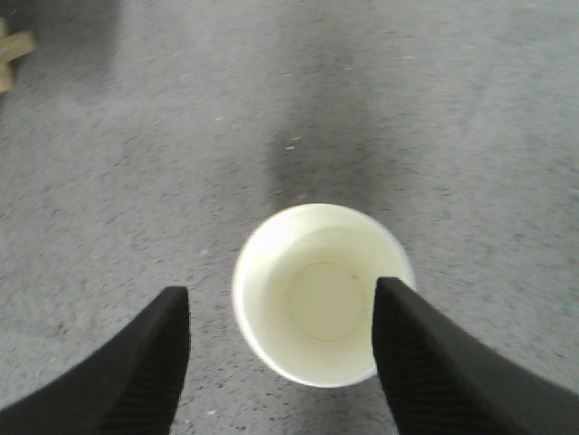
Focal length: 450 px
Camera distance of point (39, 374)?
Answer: 0.352 metres
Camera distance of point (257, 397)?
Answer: 0.330 metres
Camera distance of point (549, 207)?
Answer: 0.346 metres
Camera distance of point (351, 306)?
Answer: 0.341 metres
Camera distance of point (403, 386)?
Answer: 0.099 metres
